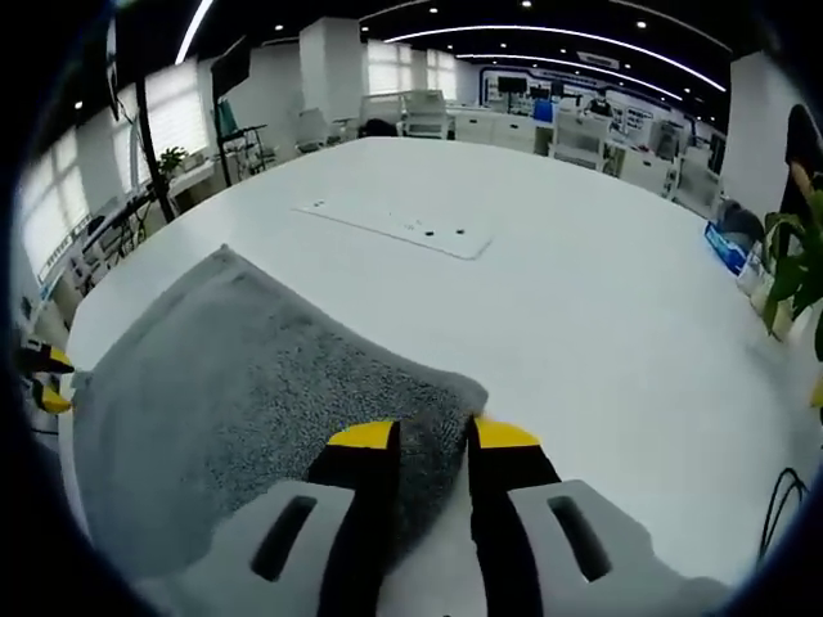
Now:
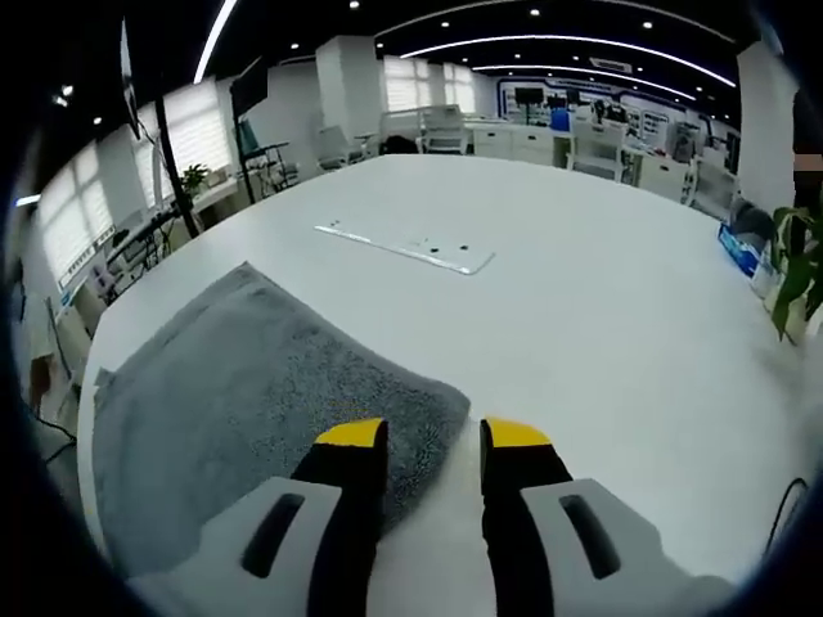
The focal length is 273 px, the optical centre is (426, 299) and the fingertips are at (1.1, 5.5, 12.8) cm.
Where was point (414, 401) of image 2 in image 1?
[427, 397]
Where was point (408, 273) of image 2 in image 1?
[400, 257]
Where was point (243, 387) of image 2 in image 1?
[230, 385]
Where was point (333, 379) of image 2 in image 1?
[333, 376]
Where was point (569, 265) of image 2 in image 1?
[566, 253]
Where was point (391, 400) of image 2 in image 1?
[401, 397]
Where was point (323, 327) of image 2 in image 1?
[314, 316]
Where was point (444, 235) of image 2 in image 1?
[436, 218]
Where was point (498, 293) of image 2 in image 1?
[498, 279]
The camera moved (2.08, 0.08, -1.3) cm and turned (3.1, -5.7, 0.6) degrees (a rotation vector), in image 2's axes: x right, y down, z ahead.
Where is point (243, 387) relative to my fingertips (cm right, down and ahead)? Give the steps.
Match in image 1: (230, 385)
Lens distortion: too large to triangulate
Estimated depth ~ 17.3 cm
Right of the camera ~ -14.6 cm
Down from the camera ~ 7.1 cm
From the fingertips = (right, down, depth) - fingertips = (-14.6, 7.1, 17.3) - (1.1, 5.5, 12.8) = (-15.7, 1.6, 4.5) cm
Between the fingers? no
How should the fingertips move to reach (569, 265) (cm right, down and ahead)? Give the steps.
Match in image 1: (566, 253)
Lens distortion: small
Without the rotation = (566, 253) rotated by (-3.1, 5.7, -0.6) degrees = (600, 264)
Parallax in x = 600 - 569 = 31 px
Pixels from centre = 600 - 426 = 174 px
Depth = (focal length * move right - pixels from centre * move ahead) / parallax = (273 * 2.08 - 174 * (-1.3)) / 31 = (567.84 - (-226.2)) / 31 = 794.04 / 31 = 25.6 cm
Right of the camera ~ 15.0 cm
Down from the camera ~ -3.6 cm
From the fingertips = (right, down, depth) - fingertips = (15.0, -3.6, 25.6) - (1.1, 5.5, 12.8) = (13.9, -9.1, 12.8) cm
Between the fingers? no
